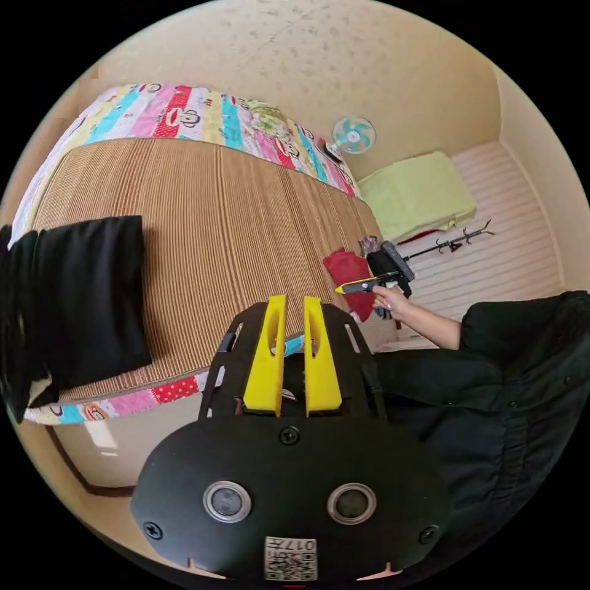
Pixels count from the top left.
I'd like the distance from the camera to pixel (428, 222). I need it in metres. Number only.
1.381
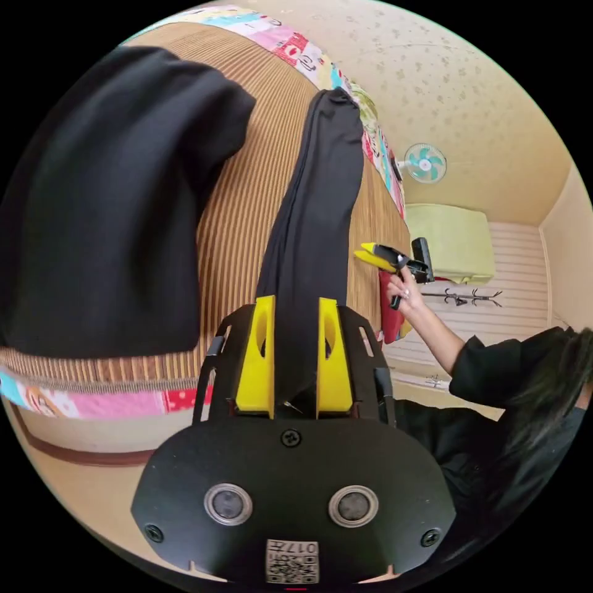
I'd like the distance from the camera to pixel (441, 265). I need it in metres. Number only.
1.500
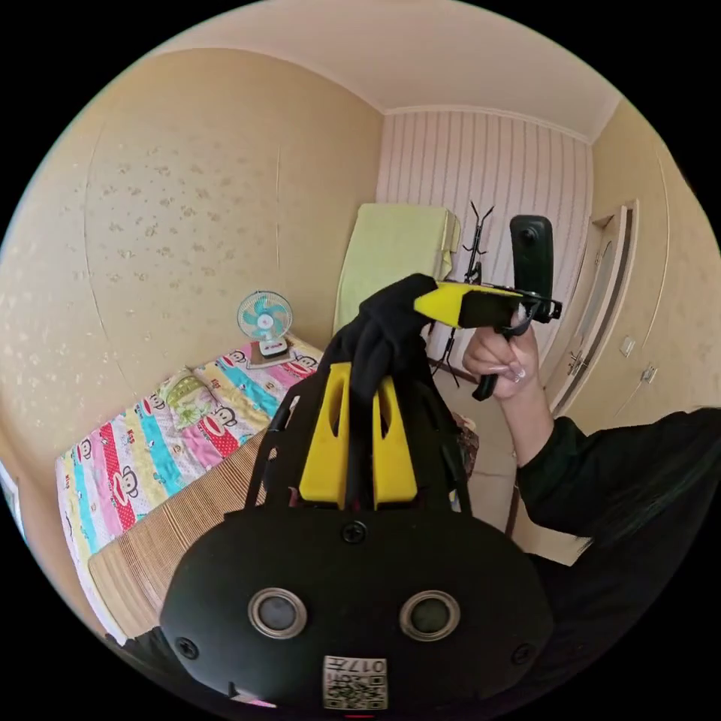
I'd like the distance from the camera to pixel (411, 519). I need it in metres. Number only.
0.048
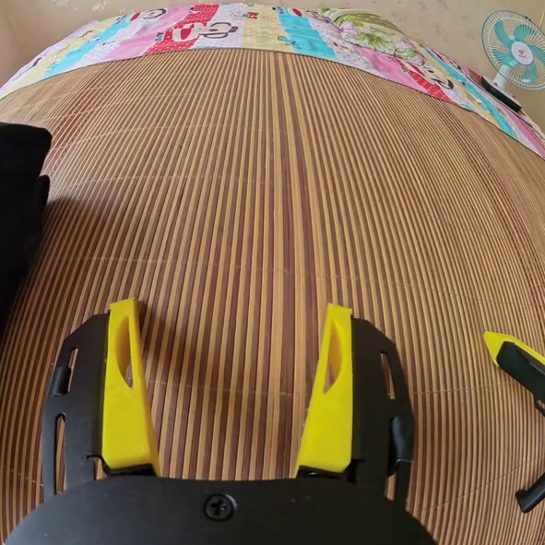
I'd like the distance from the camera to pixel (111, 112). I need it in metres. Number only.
0.243
